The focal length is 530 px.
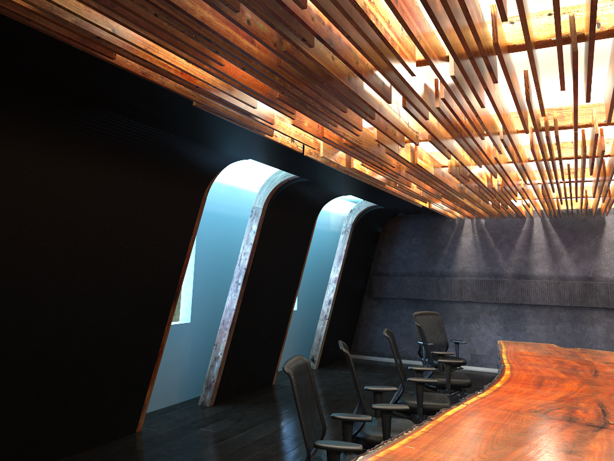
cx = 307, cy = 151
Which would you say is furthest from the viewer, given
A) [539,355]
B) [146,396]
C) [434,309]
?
[434,309]

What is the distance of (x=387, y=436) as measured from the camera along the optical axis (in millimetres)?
4050

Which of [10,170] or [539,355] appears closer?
[10,170]

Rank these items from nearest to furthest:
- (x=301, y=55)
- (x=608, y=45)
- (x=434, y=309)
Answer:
(x=301, y=55) → (x=608, y=45) → (x=434, y=309)

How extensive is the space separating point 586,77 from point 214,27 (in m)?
2.11

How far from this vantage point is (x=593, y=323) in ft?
31.2

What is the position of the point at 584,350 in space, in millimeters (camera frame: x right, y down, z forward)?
(3888, 2791, 7372)

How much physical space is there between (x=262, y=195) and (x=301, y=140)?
2.97 meters

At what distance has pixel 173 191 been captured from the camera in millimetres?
5698

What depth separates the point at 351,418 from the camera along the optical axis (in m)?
3.75

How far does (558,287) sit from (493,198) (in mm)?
3451

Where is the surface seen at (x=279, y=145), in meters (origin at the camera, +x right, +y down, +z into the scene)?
(-0.28, -0.06, 5.27)

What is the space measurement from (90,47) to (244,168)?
21.4ft

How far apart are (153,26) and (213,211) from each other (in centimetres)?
602

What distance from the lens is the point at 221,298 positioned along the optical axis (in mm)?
8291

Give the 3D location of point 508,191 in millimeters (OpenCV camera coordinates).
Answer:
(2680, 536, 7006)

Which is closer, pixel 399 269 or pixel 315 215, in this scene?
pixel 315 215

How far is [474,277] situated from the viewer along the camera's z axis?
1058cm

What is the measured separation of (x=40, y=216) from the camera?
4375mm

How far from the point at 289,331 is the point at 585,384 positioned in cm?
602

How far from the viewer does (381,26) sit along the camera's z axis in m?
2.47

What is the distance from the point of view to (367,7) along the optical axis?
90.6 inches

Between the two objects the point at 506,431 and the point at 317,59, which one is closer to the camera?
the point at 317,59
